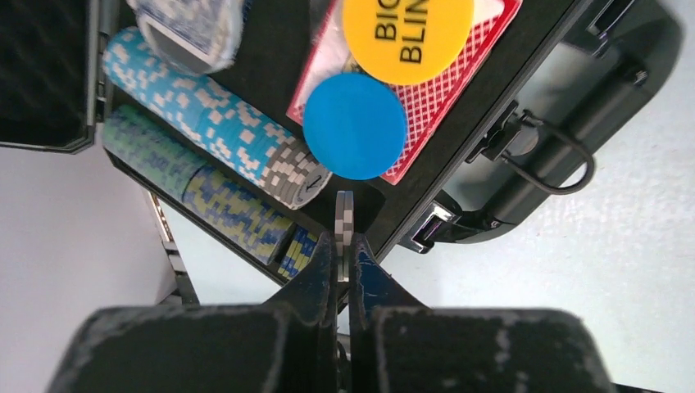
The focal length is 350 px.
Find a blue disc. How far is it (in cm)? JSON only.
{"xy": [356, 123], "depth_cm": 16.0}
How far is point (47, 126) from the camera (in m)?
0.243
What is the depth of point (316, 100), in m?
0.161
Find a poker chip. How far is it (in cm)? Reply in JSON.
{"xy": [223, 124], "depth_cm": 18.6}
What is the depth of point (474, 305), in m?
0.264
